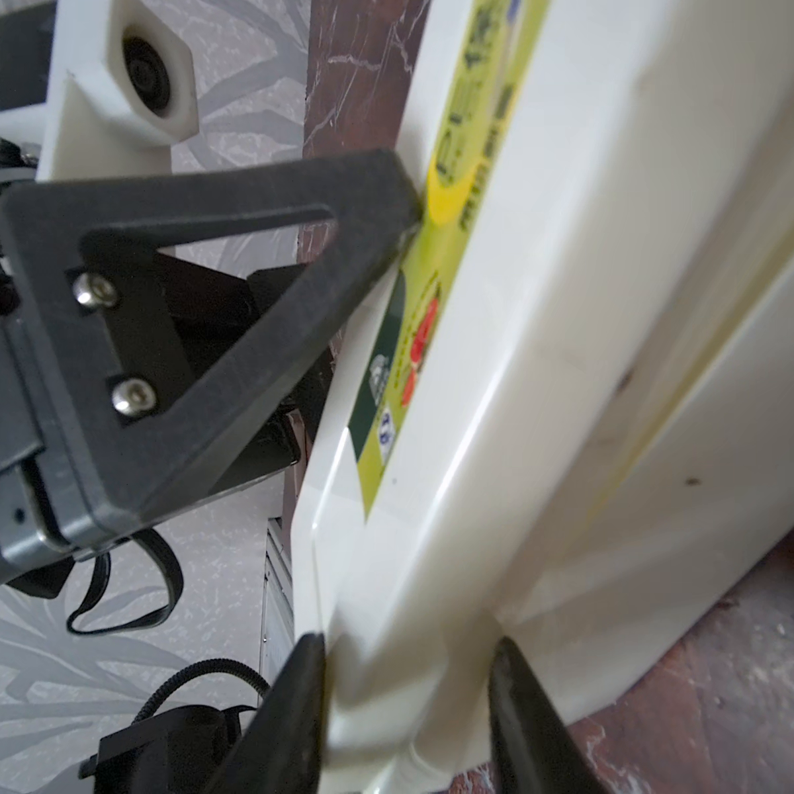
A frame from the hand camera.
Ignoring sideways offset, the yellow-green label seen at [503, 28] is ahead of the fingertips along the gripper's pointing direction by 1.5 cm.
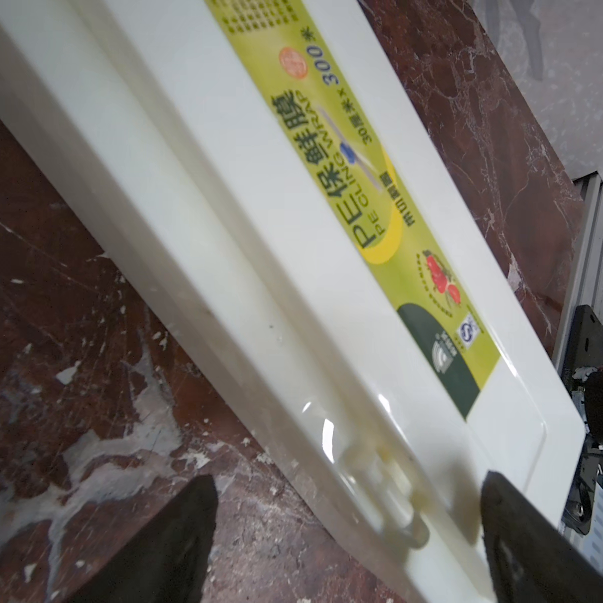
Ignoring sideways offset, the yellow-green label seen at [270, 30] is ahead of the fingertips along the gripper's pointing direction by 5.3 cm.
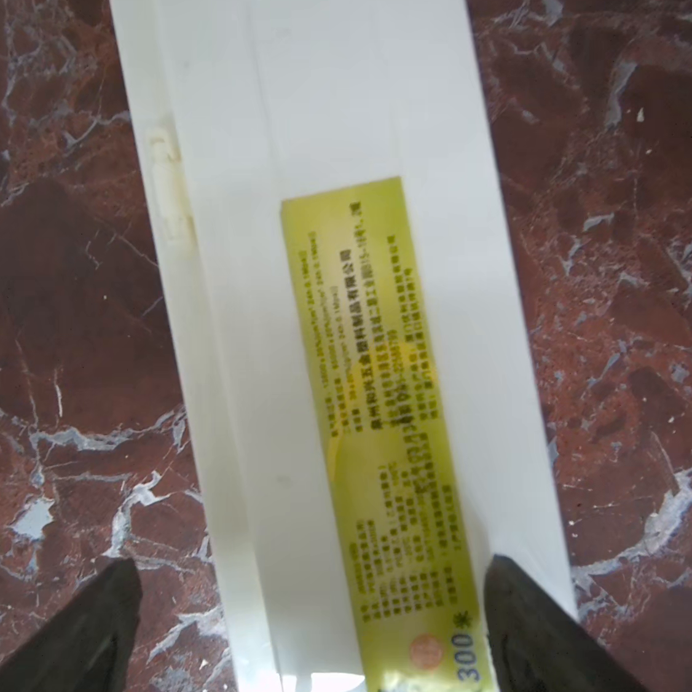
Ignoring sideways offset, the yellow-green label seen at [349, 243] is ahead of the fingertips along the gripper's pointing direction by 3.7 cm.
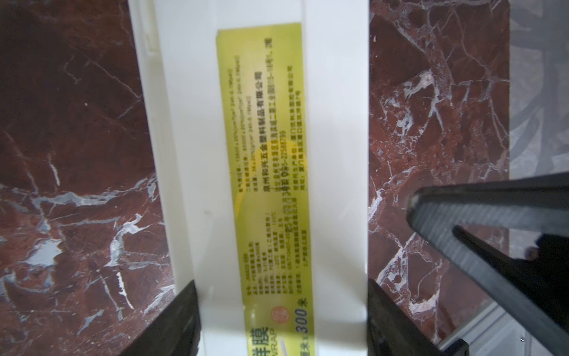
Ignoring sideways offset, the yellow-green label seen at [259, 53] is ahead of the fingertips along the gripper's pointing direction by 1.7 cm.
